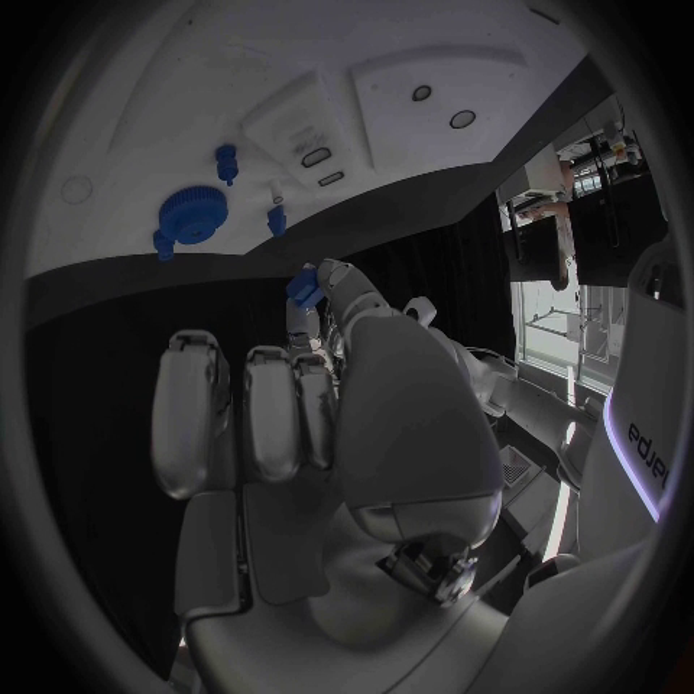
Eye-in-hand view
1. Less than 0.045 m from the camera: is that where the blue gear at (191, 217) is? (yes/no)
No.
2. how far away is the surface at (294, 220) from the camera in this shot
About 24.4 cm.
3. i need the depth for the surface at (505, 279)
About 110.1 cm.
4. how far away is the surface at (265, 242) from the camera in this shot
About 28.3 cm.
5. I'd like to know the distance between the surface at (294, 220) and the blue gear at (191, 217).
About 15.4 cm.
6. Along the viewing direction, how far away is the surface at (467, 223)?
About 117.2 cm.
